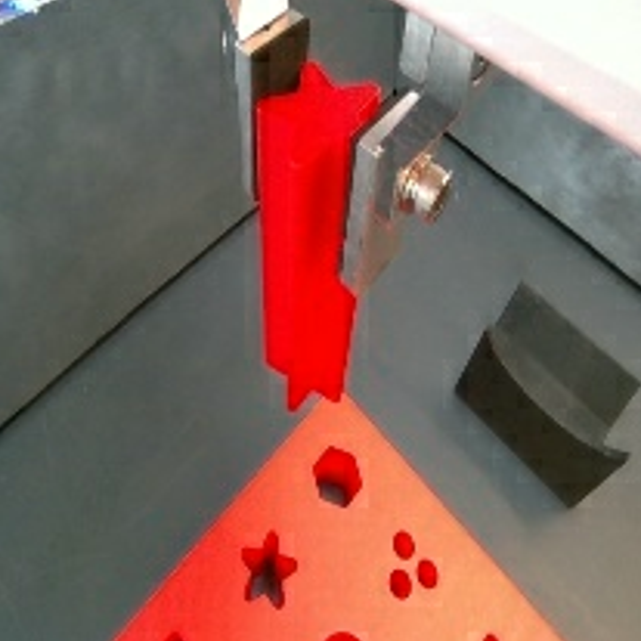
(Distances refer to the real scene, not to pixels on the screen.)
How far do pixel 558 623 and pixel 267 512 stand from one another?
0.757 ft

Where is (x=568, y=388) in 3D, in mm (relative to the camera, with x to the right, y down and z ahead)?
(232, 48, 472)

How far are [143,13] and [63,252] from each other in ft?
0.59

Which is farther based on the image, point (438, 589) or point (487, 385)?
point (487, 385)

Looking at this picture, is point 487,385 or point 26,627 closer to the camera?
point 26,627

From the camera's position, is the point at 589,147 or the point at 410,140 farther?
the point at 589,147

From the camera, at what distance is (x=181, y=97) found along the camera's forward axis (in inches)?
18.30

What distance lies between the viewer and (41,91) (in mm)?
375

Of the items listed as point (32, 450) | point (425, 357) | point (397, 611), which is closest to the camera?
point (397, 611)

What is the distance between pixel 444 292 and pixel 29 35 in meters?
0.42

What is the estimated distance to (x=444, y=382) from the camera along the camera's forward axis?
0.46 m

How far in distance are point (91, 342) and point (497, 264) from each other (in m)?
0.42

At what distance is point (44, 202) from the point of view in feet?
1.27

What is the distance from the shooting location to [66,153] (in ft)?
1.30

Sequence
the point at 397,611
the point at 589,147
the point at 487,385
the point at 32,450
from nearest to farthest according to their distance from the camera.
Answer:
the point at 397,611, the point at 32,450, the point at 487,385, the point at 589,147

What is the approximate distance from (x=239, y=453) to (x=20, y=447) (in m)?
0.18

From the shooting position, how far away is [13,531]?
1.145 ft

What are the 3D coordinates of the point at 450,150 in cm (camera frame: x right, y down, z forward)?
(16.4, -16.2, 62.4)

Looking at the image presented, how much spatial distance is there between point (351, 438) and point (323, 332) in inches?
8.22

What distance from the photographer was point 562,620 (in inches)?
14.89

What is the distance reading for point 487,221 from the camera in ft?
1.87

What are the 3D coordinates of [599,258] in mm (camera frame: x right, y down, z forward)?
(313, -52, 565)

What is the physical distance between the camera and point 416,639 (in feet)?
1.02
